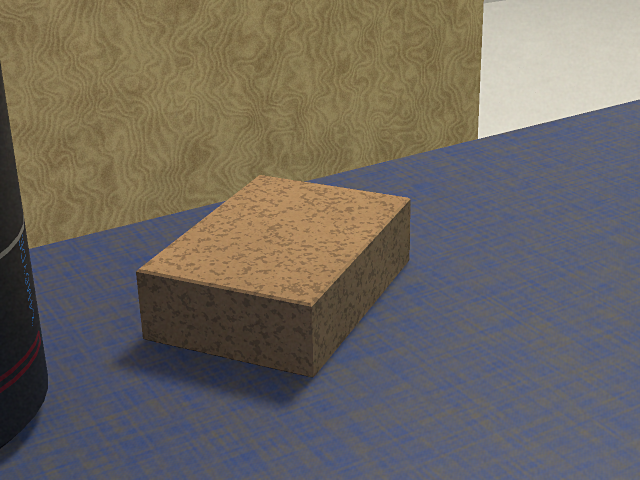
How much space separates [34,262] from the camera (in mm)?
448

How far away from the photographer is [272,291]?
361mm

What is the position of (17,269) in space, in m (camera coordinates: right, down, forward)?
(-0.089, 0.009, 0.321)

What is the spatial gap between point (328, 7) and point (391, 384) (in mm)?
479

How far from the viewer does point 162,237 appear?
46.7cm

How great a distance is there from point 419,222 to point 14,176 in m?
0.20

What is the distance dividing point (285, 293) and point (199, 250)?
0.151 feet

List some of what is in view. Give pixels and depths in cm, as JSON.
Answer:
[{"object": "box", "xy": [276, 273], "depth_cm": 37.3}]

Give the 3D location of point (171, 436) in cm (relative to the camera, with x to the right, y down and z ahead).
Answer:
(-4.6, 6.1, 33.7)

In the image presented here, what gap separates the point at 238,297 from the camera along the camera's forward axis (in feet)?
1.19

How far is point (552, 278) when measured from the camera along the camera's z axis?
1.398ft

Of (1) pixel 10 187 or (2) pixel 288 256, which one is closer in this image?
(1) pixel 10 187

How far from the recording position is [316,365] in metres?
0.36

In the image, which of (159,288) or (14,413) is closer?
(14,413)

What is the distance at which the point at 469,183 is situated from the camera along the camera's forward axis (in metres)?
0.51

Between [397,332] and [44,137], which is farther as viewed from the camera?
[44,137]

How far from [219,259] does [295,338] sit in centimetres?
4.4

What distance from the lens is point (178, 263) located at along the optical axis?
15.00 inches
